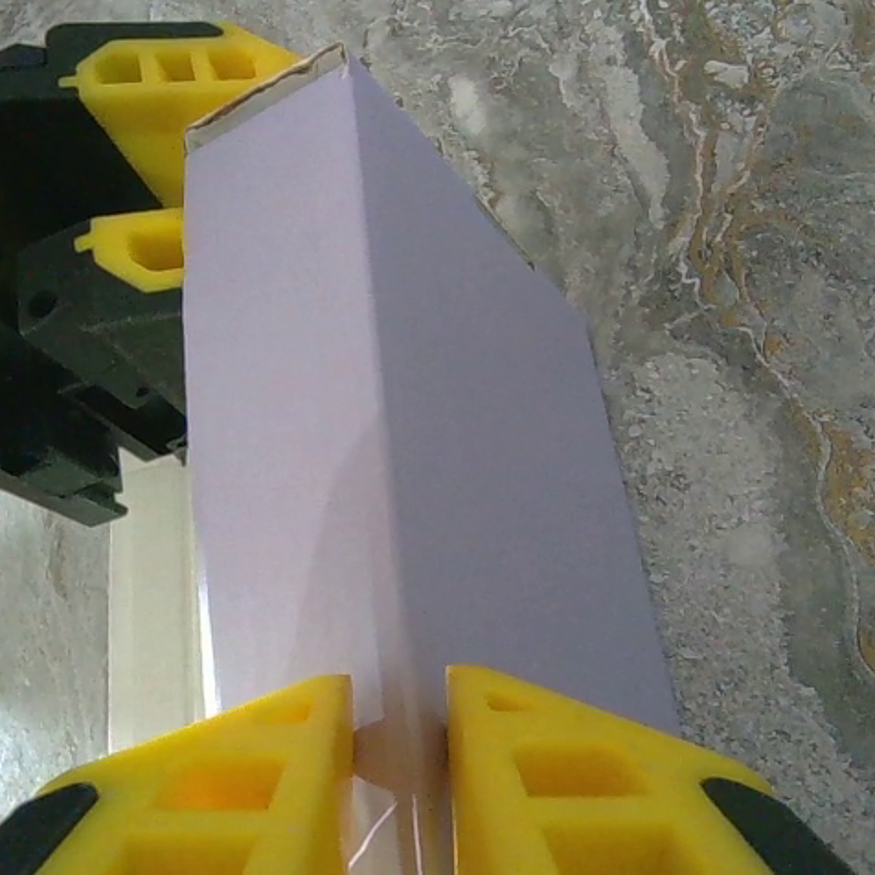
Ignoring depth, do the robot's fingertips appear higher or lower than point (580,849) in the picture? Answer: higher
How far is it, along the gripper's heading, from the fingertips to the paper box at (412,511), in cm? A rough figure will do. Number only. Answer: 2
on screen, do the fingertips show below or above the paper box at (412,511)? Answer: below
